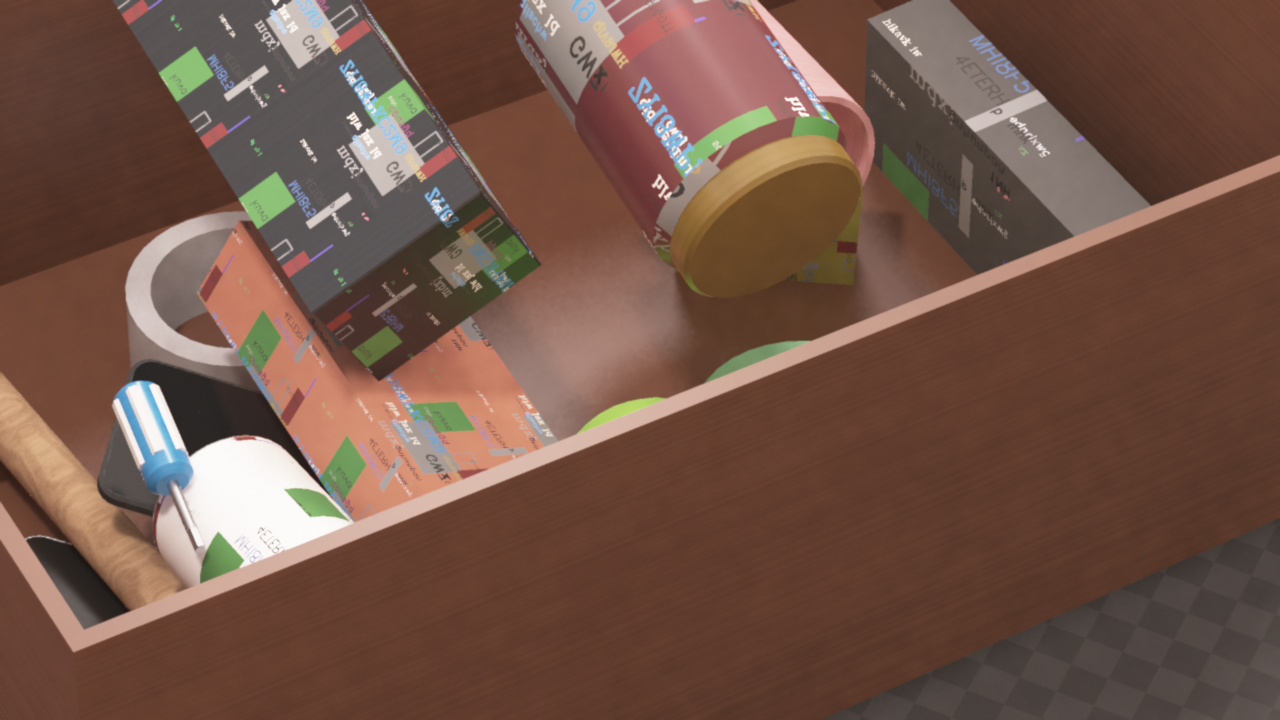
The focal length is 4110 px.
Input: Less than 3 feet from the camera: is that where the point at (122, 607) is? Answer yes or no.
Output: no
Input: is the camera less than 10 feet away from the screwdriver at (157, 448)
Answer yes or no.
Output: yes
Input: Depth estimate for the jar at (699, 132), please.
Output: about 5.2 feet
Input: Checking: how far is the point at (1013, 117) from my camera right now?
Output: about 6.0 feet
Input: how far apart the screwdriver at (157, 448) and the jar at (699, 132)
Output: about 0.8 feet
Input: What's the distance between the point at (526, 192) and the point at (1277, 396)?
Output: about 1.3 feet
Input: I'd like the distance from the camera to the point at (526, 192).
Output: about 6.3 feet
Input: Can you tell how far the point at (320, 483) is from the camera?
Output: about 5.6 feet
